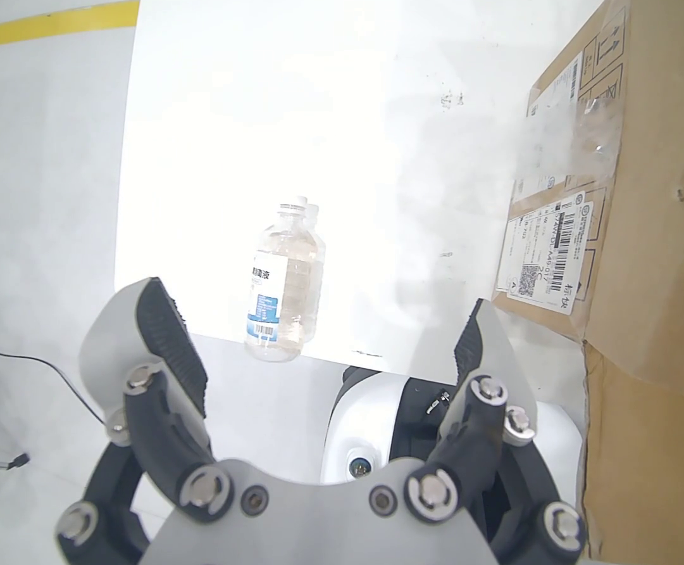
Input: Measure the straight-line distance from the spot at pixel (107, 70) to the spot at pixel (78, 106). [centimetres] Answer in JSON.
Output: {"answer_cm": 17.3}
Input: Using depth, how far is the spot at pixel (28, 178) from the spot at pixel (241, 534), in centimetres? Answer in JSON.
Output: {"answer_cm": 164.5}
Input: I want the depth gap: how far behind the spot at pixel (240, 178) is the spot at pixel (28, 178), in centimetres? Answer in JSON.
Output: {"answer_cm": 68.8}
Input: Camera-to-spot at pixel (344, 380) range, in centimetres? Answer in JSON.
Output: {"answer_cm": 90.7}
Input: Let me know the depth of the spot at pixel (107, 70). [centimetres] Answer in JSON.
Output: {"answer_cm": 98.1}
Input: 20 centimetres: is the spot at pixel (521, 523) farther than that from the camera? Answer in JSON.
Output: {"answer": false}
